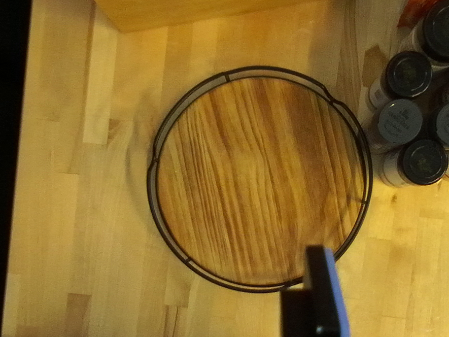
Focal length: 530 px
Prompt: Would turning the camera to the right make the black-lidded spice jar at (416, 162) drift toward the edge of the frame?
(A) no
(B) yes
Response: (A)

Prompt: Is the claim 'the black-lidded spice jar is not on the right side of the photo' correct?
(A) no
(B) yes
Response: (A)

